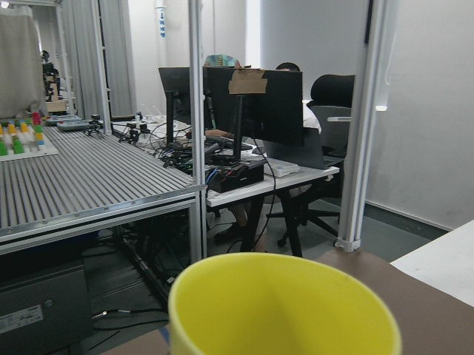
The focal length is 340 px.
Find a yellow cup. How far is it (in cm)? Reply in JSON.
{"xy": [239, 303], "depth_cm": 15.1}
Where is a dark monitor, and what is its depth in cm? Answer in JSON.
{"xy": [272, 114], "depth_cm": 153.5}
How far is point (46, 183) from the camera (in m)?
1.205
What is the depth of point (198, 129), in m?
1.122
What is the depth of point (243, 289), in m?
0.152
